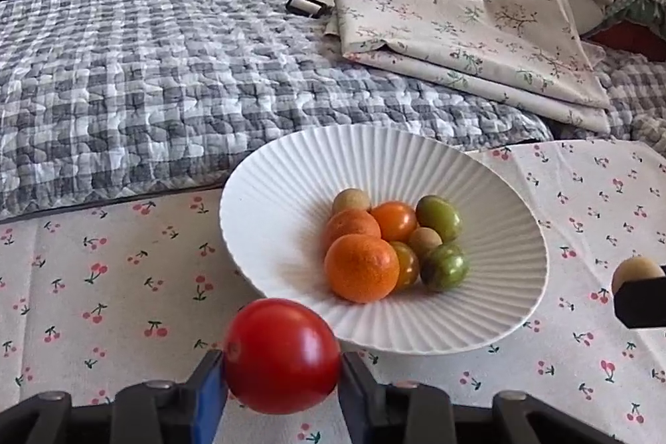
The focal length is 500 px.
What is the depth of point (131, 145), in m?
0.370
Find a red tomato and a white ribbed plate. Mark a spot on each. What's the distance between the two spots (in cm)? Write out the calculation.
Red tomato: pixel (281, 351), depth ~ 13.6 cm
White ribbed plate: pixel (277, 199), depth ~ 33.8 cm
Offset in the image plane ~ 6.1 cm
Depth offset = 33.8 - 13.6 = 20.2 cm
Distance = sqrt(offset in the image plane**2 + depth offset**2) = sqrt(6.1**2 + 20.2**2) = 21.1 cm
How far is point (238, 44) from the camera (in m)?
0.464
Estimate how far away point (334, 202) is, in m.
0.338
